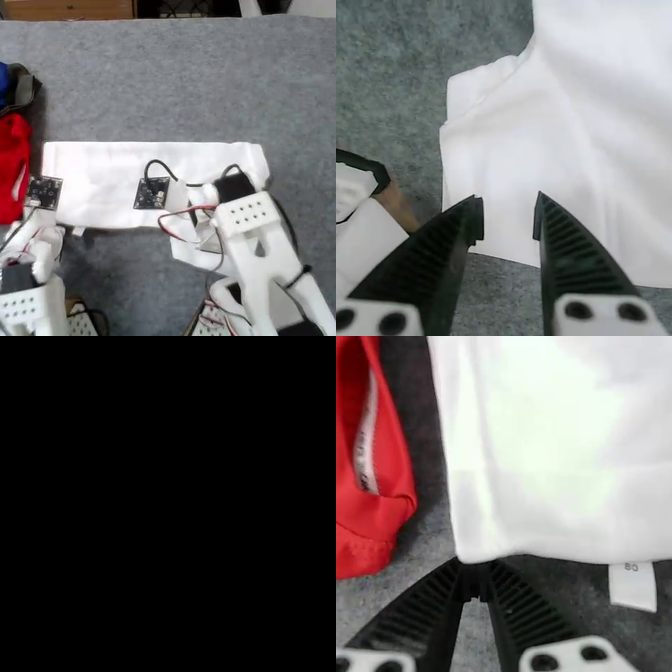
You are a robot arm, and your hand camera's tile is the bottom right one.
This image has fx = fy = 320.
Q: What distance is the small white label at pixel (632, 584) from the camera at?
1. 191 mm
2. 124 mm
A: 2
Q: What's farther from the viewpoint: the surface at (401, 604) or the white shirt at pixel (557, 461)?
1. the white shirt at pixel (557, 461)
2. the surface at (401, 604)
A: 1
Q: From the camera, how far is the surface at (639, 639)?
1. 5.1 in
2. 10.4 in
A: 1
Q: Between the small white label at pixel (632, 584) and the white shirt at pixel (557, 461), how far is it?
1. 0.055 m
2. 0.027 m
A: 1
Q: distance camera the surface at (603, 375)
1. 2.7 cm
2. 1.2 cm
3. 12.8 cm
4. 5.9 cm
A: 3
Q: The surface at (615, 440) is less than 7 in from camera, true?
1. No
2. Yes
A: 2
